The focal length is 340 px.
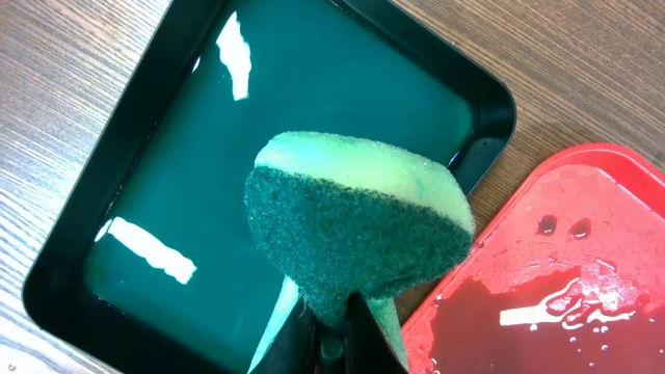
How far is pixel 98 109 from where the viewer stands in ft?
0.72

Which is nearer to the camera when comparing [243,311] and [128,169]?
[128,169]

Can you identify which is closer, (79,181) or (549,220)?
(79,181)

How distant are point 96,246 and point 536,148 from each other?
311 millimetres

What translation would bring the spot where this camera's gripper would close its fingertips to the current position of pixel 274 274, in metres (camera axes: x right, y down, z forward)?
(-0.040, 0.028, 0.144)

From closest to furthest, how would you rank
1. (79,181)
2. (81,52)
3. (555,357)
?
(79,181)
(81,52)
(555,357)

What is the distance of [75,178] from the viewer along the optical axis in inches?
9.03

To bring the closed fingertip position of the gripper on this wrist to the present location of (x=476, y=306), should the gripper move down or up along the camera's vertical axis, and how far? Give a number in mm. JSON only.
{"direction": "down", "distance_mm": 52}

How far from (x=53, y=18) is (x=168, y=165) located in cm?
11.5

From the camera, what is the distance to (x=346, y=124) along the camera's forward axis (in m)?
0.22

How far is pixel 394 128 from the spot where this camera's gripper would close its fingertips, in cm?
15.0

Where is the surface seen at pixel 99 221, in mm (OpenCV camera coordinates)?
(-159, 23, 227)

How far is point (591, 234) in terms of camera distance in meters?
0.23

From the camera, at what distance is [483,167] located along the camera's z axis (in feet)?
0.62

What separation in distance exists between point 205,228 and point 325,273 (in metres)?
0.18

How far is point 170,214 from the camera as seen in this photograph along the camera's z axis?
23.1 centimetres

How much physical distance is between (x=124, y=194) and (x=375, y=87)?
0.18 meters

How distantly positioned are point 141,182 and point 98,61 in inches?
3.21

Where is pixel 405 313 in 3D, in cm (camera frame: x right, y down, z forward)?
(5.3, 9.1, 24.4)

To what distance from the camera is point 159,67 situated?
0.19 m

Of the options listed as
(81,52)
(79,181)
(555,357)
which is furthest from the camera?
(555,357)

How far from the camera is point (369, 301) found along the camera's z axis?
9.0 cm

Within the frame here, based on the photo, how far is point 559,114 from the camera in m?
0.22

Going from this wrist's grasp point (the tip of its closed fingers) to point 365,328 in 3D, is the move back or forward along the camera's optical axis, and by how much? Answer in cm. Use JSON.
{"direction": "back", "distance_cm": 2.6}

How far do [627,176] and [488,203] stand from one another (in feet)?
0.29

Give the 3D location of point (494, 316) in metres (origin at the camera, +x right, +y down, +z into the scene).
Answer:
(0.117, 0.093, 0.244)

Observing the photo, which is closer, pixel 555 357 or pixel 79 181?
pixel 79 181
